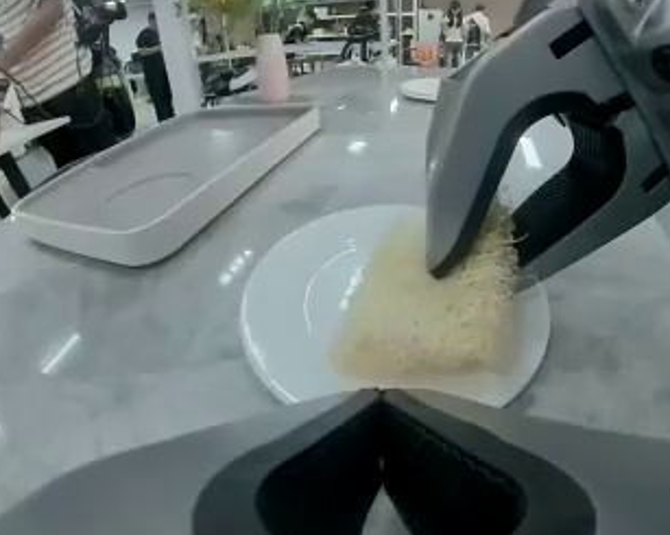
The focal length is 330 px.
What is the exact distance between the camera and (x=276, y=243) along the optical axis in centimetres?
21.1

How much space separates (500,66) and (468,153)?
3.2 cm

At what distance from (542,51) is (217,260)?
21.1cm

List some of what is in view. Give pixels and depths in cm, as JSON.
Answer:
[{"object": "white plate", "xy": [306, 295], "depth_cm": 17.7}, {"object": "large white tray", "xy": [166, 180], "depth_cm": 31.0}]

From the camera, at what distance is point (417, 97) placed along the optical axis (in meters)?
0.506

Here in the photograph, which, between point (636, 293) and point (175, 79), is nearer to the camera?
point (636, 293)

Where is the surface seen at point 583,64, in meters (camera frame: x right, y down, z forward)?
(0.081, -0.066, 0.078)

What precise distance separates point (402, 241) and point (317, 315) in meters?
0.056

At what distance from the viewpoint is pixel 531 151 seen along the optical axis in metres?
0.305

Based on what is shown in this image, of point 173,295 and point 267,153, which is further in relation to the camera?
point 267,153

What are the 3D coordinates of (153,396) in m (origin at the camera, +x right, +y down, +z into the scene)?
(-0.084, 0.060, 0.143)

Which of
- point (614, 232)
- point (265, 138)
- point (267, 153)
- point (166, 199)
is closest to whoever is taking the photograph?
point (614, 232)

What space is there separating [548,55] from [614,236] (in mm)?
80

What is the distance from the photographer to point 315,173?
1.023ft

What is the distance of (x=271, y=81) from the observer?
55.1 cm

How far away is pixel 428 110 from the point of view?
45.6 cm

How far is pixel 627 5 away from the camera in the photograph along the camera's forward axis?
0.057 metres

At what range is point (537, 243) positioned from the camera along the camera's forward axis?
0.125 metres
